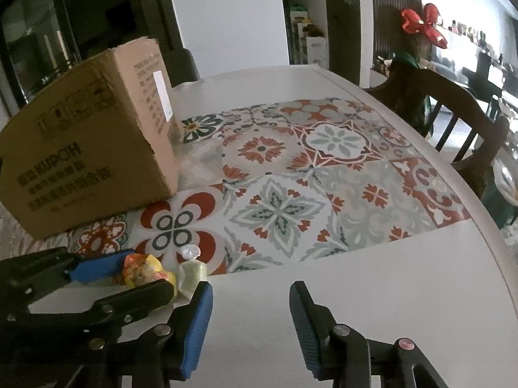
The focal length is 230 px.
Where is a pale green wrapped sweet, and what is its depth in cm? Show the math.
Pixel: (191, 275)
Edge pixels: (179, 270), (207, 272)
Size in pixels = sqrt((207 - 179)^2 + (272 - 270)^2) = 28 px
Real size: about 1.9 cm
Distance = focal length * real size / size in pixels = 230 * 1.9 / 28 = 15.6 cm
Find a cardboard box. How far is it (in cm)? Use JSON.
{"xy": [91, 147], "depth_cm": 14.4}
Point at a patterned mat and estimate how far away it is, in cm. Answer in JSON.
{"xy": [320, 192], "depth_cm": 19.3}
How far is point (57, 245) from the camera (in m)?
0.201
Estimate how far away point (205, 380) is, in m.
0.111
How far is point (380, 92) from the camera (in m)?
0.444
